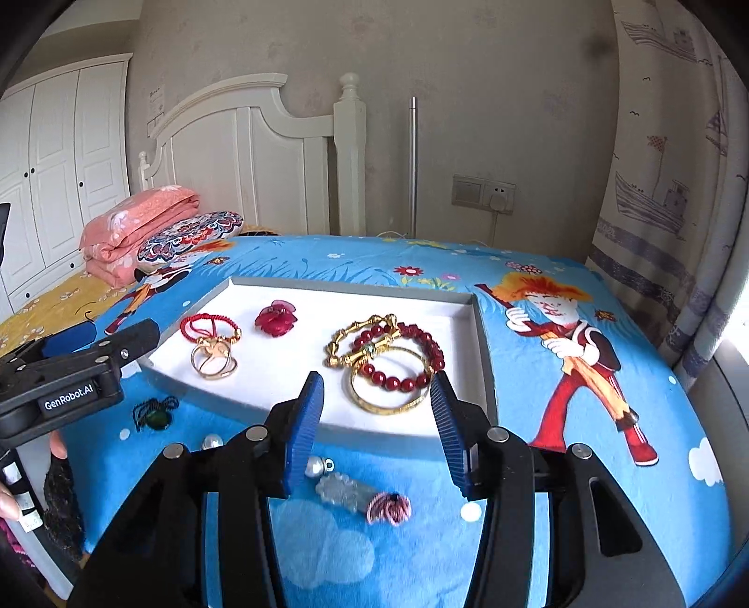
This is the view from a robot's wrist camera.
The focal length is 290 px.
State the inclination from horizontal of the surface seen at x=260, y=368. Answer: 1 degree
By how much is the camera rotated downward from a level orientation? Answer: 31 degrees
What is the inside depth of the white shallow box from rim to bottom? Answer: 2.8 cm
